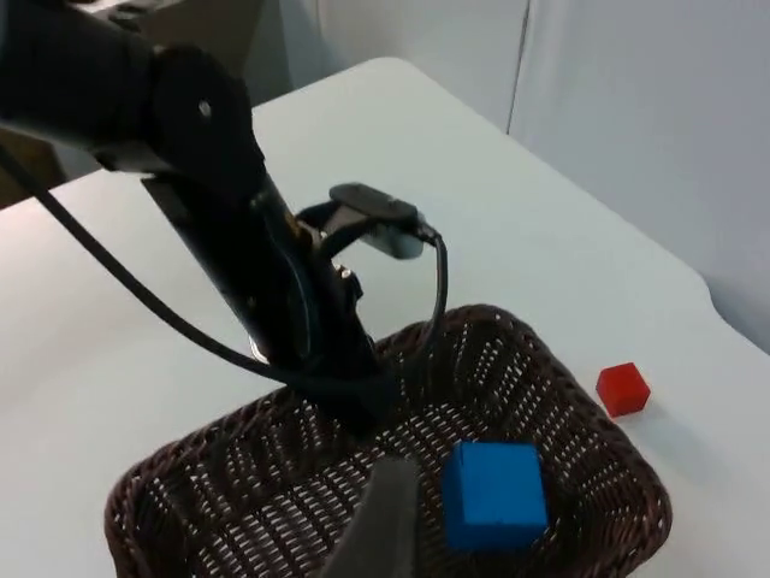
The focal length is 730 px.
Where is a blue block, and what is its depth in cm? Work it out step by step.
Location: (493, 499)
Opposite edges: (492, 443), (496, 549)
Apparent size = √((496 − 492)² + (549 − 443)²) = 106 px
Real size ≈ 6.9 cm
Depth = focal length × real size / apparent size = 730 × 6.9 / 106 = 47.5 cm
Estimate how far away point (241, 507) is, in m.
0.511
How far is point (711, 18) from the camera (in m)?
0.556
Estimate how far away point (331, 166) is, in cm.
78.3
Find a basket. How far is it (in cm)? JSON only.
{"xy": [255, 496], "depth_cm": 51.3}
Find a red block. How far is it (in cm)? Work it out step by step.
Location: (621, 388)
Opposite edges: (611, 367), (634, 412)
Apparent size = √((634 − 611)² + (412 − 367)²) = 51 px
Real size ≈ 4.1 cm
Depth = focal length × real size / apparent size = 730 × 4.1 / 51 = 58.7 cm
